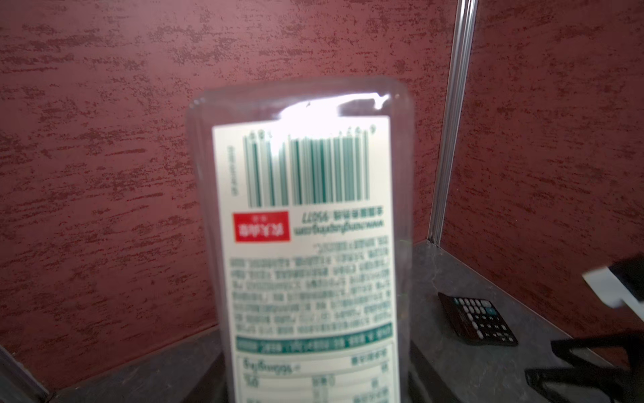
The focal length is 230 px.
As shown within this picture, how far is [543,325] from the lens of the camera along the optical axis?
55.0 centimetres

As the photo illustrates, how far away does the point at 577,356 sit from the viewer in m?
0.266

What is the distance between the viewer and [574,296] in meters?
0.543

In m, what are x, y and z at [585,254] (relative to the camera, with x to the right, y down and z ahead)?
(0.596, 0.114, 0.506)

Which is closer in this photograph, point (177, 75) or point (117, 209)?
point (177, 75)

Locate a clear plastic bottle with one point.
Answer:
(306,244)

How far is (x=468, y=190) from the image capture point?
732mm

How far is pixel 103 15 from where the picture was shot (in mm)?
352

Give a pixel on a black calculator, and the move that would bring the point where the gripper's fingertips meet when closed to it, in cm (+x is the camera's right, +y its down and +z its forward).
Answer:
(477, 321), offset (38.4, 22.4, 45.5)

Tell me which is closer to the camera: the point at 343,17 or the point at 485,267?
the point at 343,17

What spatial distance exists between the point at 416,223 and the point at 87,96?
91.6cm

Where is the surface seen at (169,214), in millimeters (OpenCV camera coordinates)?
(-329, 29, 496)

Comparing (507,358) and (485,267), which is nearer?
(507,358)

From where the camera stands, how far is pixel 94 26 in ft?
1.156

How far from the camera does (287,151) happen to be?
4.6cm

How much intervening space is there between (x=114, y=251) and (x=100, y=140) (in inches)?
8.66

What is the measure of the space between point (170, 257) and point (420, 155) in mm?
751

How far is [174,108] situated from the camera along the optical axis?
42.9cm

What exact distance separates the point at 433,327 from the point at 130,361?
0.773 m
